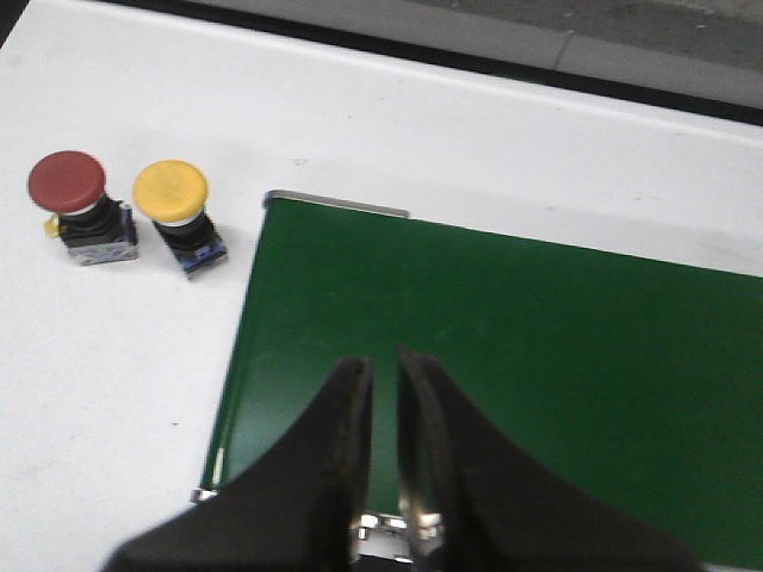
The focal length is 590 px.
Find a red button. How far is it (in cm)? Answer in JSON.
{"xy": [67, 181], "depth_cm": 30.9}
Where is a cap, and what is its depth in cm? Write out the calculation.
Position in the image: (171, 190)
Edges: (134, 191), (208, 191)
Span in pixels = 208 − 134 = 74 px
Actual span ≈ 3.7 cm
Distance = focal length × actual span / span in pixels = 590 × 3.7 / 74 = 29.5 cm
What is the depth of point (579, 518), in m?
0.06
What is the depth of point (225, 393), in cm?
27.4
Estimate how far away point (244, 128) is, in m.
0.42
